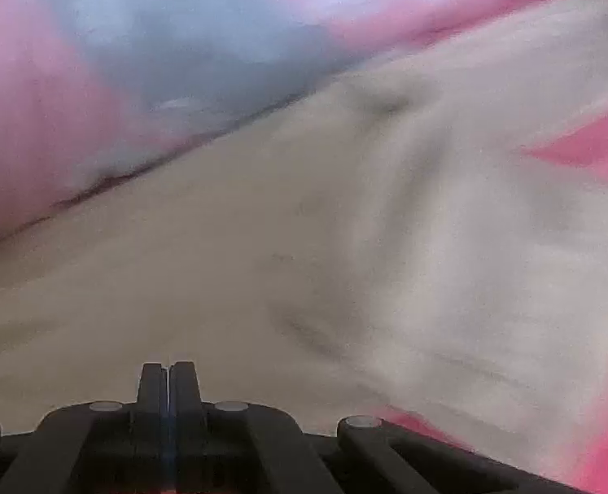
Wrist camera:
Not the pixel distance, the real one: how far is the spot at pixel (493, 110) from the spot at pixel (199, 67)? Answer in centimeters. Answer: 21.7
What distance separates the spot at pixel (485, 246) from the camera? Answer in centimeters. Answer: 24.4
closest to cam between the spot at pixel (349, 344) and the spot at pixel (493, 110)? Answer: spot at pixel (349, 344)
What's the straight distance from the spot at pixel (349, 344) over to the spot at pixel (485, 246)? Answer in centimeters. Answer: 6.9
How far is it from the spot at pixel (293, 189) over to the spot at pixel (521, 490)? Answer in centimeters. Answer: 32.2
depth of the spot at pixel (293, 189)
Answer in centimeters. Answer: 38.6
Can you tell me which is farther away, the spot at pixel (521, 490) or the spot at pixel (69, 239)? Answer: spot at pixel (69, 239)
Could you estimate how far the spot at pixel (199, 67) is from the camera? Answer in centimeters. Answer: 44.5
